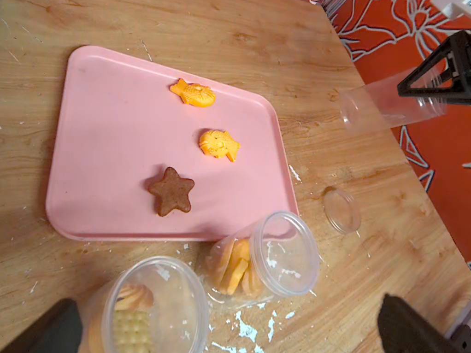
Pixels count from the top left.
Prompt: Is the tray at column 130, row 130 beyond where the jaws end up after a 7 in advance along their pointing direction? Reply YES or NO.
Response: YES

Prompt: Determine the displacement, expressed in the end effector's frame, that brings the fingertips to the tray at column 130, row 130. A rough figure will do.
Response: left 11 cm / down 7 cm / forward 27 cm

